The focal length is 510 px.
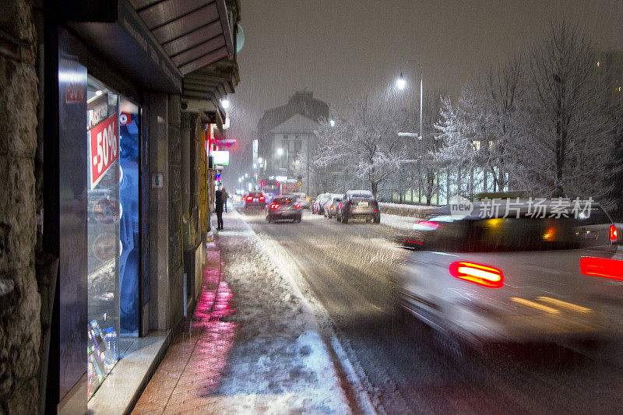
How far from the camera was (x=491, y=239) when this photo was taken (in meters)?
5.18

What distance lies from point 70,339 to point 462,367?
3535 mm

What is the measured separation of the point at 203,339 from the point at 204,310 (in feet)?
5.21

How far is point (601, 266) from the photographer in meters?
4.67

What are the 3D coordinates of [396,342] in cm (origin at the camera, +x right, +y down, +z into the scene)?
(98, 156, 594)

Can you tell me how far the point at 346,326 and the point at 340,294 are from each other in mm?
2122

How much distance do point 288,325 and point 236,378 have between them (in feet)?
6.47

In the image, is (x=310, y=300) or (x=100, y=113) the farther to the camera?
(x=310, y=300)

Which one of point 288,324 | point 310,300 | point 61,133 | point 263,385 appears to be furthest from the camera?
point 310,300

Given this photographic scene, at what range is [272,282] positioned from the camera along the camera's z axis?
32.8 ft

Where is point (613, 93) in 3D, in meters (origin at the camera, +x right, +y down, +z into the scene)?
(15.83, -5.96, 26.98)

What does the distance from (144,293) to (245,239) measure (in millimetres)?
13085

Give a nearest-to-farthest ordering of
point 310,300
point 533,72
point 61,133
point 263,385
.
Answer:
point 61,133
point 263,385
point 310,300
point 533,72

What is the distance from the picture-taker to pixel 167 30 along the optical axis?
15.4 feet

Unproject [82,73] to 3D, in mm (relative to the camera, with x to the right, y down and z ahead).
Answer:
(-1538, -902, 3463)

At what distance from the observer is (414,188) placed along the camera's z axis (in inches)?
1845

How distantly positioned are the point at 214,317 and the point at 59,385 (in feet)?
14.1

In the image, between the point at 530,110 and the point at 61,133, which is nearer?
the point at 61,133

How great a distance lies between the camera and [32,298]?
8.50ft

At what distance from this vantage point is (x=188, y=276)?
7594mm

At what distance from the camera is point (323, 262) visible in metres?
12.8

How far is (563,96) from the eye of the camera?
22.8m
